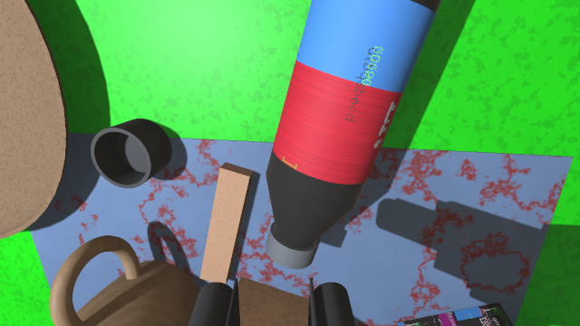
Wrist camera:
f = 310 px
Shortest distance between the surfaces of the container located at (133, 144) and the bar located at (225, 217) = 3.6 cm
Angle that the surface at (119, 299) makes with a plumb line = 4°
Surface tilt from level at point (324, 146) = 3°
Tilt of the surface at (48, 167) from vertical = 62°
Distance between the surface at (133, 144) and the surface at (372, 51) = 15.8 cm
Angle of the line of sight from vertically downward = 23°
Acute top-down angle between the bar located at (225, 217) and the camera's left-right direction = 76°
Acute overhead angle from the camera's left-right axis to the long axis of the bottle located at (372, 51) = 75°
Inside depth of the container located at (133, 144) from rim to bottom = 1.9 cm
